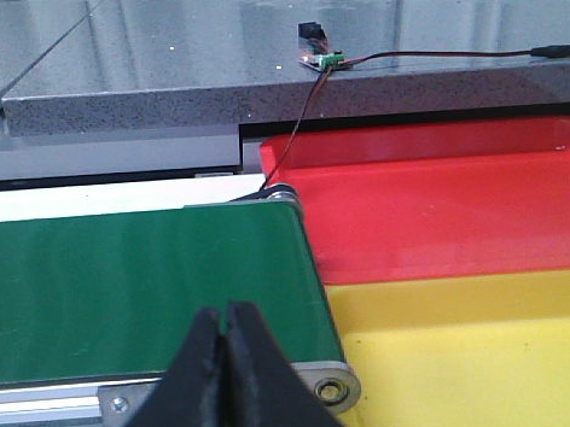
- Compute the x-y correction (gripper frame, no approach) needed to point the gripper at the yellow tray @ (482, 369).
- Right: 14.6 cm, then down: 14.5 cm
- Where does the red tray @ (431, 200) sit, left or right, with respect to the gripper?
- Right
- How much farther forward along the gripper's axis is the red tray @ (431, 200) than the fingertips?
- Approx. 39.2 cm
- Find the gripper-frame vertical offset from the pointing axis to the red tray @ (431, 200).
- Down: 12.2 cm
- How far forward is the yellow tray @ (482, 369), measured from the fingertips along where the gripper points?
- Approx. 18.8 cm
